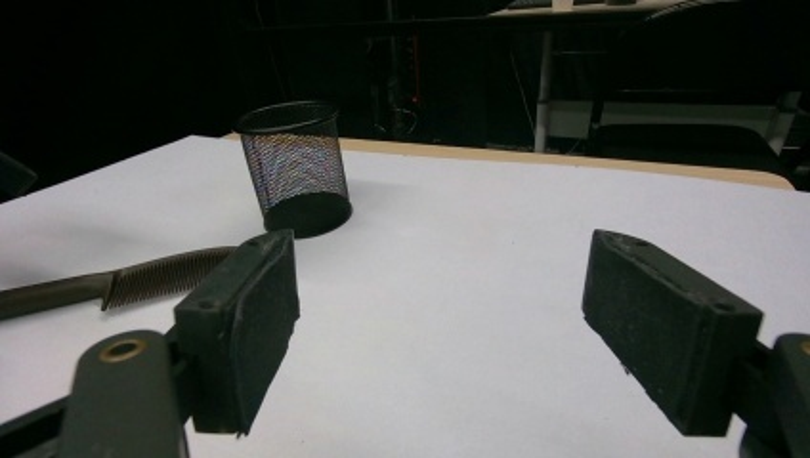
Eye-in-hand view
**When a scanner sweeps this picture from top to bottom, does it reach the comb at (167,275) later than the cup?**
Yes

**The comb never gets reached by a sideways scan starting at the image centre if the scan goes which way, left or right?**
Right

